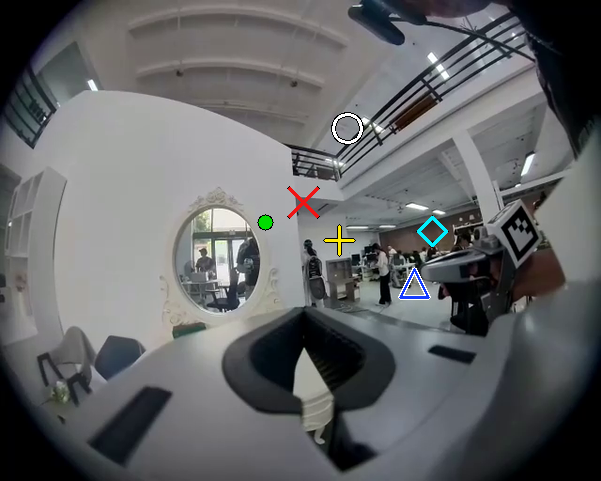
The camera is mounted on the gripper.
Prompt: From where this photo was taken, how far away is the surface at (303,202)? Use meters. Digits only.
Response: 3.05

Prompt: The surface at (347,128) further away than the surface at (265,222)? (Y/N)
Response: Y

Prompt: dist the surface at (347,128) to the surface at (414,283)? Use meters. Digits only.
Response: 6.17

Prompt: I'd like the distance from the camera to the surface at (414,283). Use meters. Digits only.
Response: 4.37

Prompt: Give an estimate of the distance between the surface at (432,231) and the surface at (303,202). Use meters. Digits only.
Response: 5.36

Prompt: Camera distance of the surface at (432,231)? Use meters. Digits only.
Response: 4.45

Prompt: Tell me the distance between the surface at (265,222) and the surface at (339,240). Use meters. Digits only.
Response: 3.80

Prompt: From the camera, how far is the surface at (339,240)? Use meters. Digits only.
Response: 4.33

